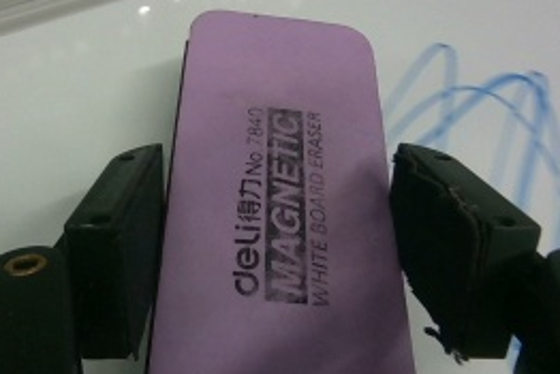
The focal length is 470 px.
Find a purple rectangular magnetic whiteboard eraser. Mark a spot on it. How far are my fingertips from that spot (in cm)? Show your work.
Where the fingertips would meet: pixel (274, 195), depth ≈ 11.4 cm
Purple rectangular magnetic whiteboard eraser: pixel (281, 343), depth ≈ 7.7 cm
Ahead = object depth - fingertip depth = 7.7 - 11.4 = -3.7 cm
Right of the fingertips ≈ -0.2 cm
Down from the fingertips ≈ 2.2 cm
Total distance = √(ahead² + right² + down²) = √((-3.7)² + (-0.2)² + 2.2²) = 4.3 cm
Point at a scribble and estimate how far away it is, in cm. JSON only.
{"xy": [516, 92], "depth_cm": 16.3}
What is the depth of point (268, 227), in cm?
8.7
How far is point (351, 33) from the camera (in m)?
0.12
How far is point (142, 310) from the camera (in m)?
0.08
